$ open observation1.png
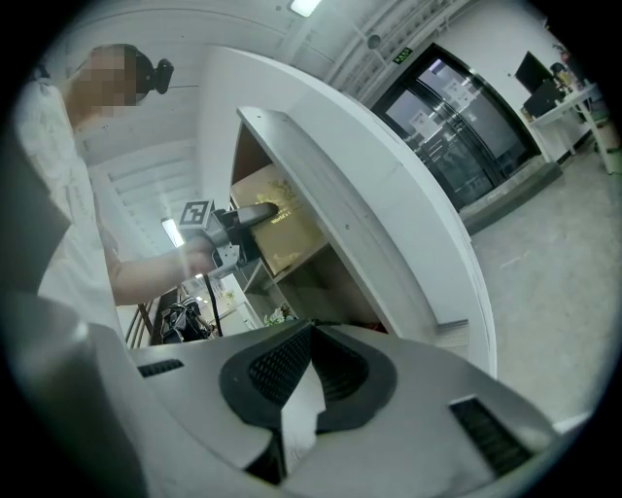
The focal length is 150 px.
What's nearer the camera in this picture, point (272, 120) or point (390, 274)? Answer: That would be point (390, 274).
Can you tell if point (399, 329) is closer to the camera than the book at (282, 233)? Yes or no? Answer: yes
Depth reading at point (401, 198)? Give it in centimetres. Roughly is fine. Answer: Around 22 cm.
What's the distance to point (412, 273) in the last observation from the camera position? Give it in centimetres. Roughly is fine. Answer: 25 cm from the camera.
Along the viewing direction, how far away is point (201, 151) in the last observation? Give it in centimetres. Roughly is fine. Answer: About 107 cm from the camera.
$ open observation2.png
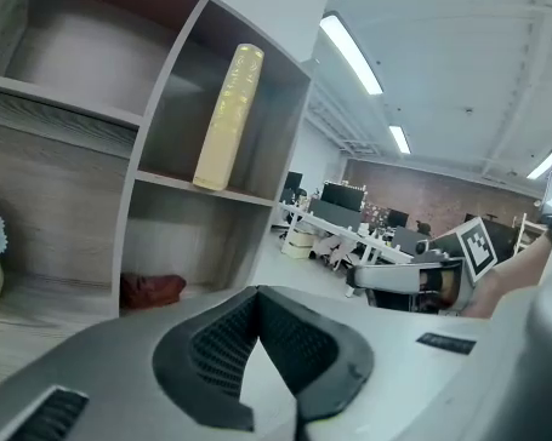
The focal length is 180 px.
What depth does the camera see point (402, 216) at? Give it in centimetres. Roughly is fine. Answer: That's 406 cm.
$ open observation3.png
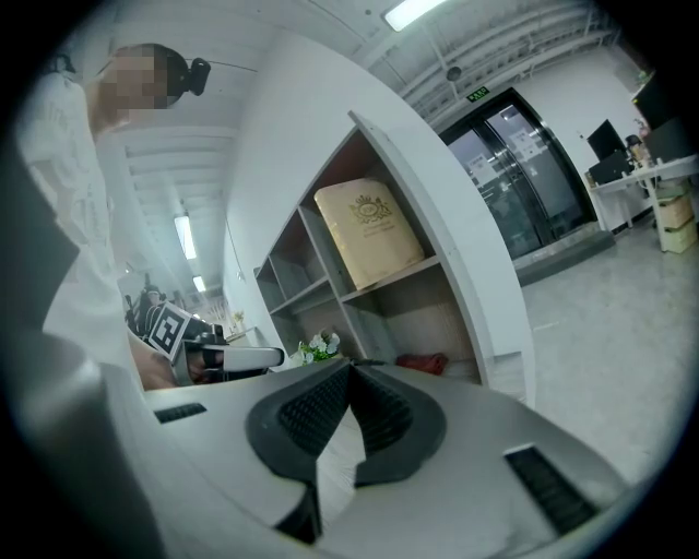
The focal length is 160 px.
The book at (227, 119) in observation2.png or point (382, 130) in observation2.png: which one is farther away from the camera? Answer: Point (382, 130) in observation2.png is further.
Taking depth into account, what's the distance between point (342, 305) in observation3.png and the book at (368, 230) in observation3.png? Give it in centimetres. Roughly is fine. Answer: Best guess: 19 cm.
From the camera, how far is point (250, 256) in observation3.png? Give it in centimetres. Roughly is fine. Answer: It's 130 cm away.
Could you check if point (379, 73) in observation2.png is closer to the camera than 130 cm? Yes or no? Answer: no
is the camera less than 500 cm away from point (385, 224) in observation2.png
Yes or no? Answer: yes
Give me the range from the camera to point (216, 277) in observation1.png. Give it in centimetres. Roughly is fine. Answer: 24 cm.
